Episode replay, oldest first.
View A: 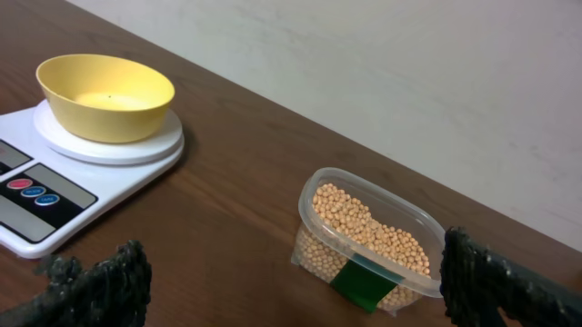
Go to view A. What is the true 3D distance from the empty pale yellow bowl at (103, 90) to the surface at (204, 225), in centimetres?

Roughly 19.6 cm

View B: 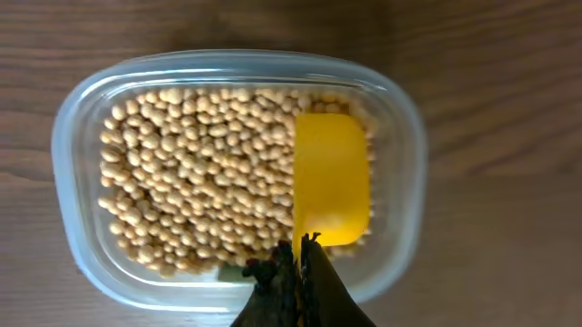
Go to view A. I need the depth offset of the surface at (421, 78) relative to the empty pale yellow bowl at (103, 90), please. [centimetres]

Roughly 18.6 cm

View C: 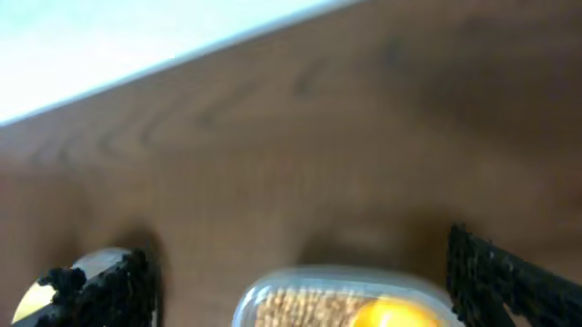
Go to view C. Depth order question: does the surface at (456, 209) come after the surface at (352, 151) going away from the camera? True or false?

False

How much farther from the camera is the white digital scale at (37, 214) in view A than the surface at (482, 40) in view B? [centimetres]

4.0 cm

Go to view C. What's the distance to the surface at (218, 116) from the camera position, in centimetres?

Roughly 36.6 cm

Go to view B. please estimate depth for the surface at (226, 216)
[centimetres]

Roughly 15.4 cm

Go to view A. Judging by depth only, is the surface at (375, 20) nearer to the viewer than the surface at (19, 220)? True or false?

False

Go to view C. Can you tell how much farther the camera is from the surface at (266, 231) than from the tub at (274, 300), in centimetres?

Roughly 7.9 cm

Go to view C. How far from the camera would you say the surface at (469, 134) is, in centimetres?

Roughly 24.3 cm

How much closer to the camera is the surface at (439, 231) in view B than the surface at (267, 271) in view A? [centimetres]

6.1 cm

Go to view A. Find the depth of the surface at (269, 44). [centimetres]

Roughly 57.3 cm

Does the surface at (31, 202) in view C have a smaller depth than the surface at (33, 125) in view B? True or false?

False

